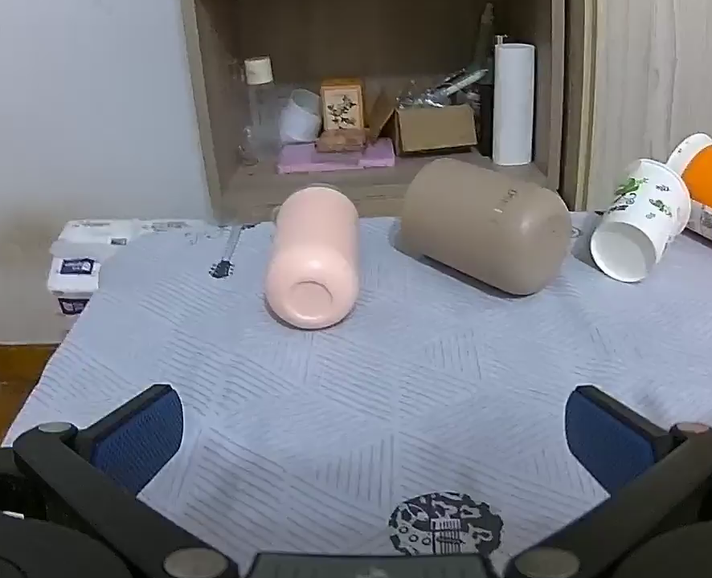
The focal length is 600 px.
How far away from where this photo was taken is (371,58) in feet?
3.216

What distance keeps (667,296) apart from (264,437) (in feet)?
0.955

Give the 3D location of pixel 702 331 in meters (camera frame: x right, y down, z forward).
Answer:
(0.229, 0.031, 0.351)

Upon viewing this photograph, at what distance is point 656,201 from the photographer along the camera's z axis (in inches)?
15.61

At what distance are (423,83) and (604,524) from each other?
39.88 inches

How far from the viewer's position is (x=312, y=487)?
27.5cm

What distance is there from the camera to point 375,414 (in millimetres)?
317

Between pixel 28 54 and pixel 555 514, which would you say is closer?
pixel 555 514

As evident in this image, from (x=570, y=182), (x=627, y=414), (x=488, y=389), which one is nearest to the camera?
(x=627, y=414)

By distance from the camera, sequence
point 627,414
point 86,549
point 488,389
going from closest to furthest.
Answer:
1. point 86,549
2. point 627,414
3. point 488,389

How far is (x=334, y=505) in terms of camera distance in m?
0.265

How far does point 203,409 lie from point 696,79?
71.0 cm

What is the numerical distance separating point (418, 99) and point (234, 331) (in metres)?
0.647

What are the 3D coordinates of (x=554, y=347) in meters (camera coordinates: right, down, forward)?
(0.122, 0.037, 0.356)

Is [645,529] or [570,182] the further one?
[570,182]

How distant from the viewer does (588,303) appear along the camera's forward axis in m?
0.391

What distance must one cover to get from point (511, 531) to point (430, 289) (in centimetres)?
20.9

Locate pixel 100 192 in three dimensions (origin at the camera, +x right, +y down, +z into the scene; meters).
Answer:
(-0.550, -0.202, 1.195)

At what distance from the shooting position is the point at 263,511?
26.2 centimetres

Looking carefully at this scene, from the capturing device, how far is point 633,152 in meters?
0.714

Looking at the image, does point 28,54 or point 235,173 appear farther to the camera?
point 28,54

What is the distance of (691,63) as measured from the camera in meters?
0.648

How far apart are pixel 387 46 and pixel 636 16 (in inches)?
18.17
